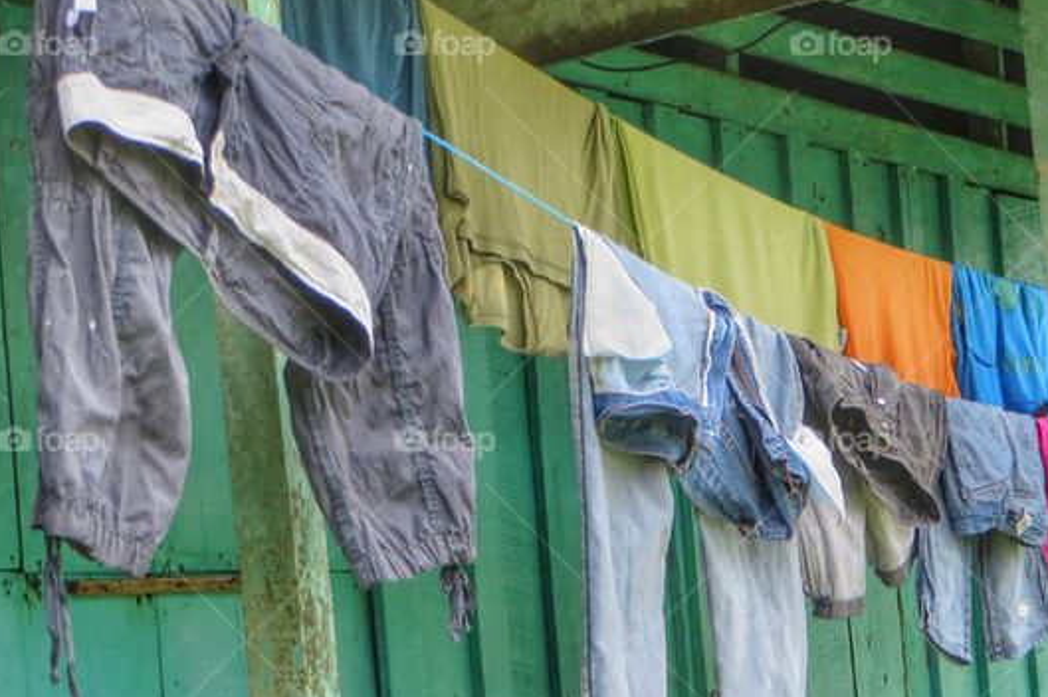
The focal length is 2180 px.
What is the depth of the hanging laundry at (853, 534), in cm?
439.8
